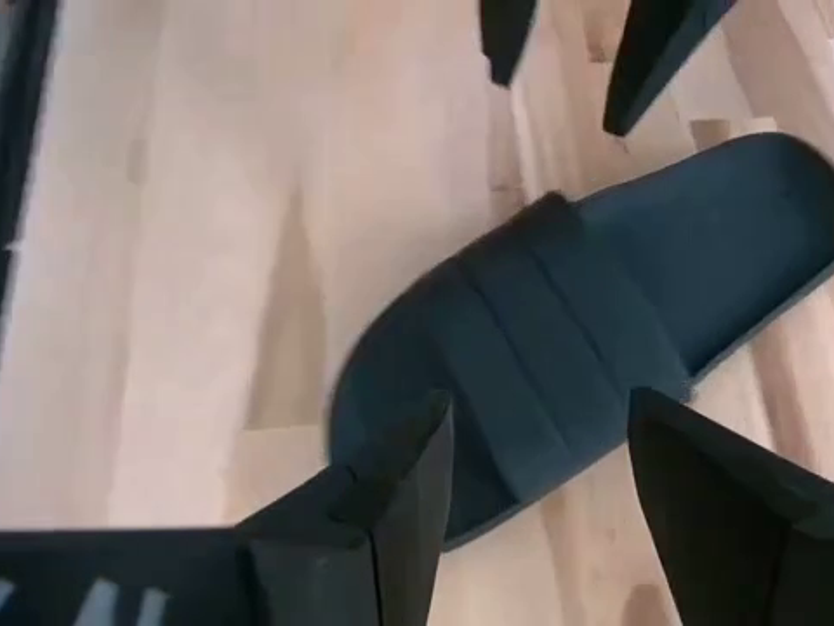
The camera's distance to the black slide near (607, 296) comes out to 18.5cm.
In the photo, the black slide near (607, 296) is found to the right of the gripper.
